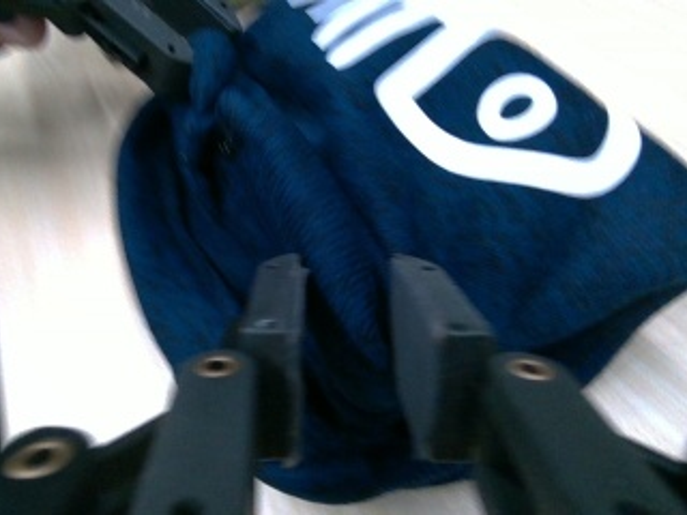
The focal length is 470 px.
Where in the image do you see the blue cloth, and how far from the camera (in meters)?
(344, 290), 0.101 meters

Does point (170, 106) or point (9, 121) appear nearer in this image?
point (170, 106)

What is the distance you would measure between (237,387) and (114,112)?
0.845 ft

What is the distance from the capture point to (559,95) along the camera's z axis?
0.465 feet

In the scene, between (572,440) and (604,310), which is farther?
(604,310)

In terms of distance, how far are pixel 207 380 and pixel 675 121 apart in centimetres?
23.6

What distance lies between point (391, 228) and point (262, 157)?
4.2 centimetres

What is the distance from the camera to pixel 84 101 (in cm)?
27.5

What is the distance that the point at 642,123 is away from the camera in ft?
0.71

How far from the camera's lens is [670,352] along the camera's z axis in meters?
0.16

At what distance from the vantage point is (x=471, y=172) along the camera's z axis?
0.14m

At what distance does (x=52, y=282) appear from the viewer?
0.20 meters

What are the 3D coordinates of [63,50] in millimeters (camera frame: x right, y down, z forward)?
(-199, -148, 313)

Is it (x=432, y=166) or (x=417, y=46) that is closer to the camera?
(x=432, y=166)

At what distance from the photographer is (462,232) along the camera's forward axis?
12.8 centimetres

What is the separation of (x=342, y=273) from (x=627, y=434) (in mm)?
107

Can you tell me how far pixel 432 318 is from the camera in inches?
2.95

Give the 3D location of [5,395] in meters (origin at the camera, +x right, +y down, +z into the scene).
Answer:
(-0.130, 0.053, 0.167)
